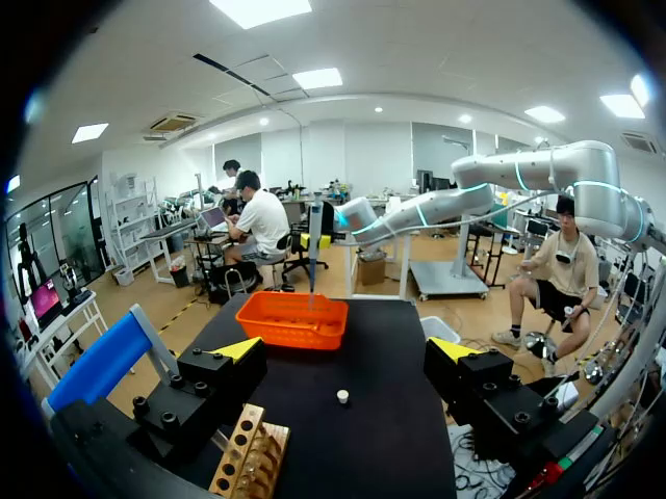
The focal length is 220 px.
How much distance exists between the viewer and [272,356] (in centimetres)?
52.1

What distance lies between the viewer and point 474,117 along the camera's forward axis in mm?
3197

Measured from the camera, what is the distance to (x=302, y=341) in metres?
0.531

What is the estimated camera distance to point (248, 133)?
463.0 cm

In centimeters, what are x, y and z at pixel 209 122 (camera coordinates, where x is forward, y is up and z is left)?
(312.8, 270.0, 260.9)

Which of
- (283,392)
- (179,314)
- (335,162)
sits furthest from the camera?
(335,162)

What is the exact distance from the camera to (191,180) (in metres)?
4.663

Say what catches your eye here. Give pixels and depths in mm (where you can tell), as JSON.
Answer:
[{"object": "table", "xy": [385, 417], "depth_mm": 351}, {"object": "rack", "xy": [251, 457]}]

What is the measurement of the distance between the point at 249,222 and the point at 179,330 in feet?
4.206

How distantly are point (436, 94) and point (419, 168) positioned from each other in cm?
228.2

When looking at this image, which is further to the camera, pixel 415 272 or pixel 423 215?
pixel 415 272

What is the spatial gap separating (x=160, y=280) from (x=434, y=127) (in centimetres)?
640.8

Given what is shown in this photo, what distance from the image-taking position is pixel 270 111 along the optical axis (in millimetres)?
3235

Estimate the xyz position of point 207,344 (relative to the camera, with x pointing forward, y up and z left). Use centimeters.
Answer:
(53.4, -25.4, 40.2)

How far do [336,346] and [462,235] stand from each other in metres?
2.147

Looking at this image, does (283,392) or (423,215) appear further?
(423,215)

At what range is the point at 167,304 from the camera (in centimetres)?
203.2

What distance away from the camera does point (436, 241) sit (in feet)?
12.750
